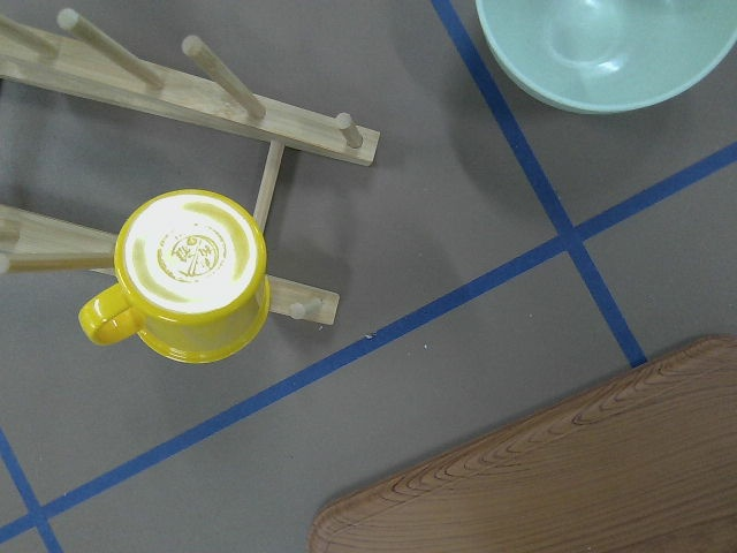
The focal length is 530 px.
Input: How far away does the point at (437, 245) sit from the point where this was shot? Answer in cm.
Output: 33.3
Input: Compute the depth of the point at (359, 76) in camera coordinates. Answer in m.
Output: 0.335
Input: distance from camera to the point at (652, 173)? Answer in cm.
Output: 31.6
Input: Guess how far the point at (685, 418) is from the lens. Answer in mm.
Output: 304
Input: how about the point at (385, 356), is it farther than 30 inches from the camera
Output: No.
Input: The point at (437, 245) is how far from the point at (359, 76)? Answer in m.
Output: 0.116
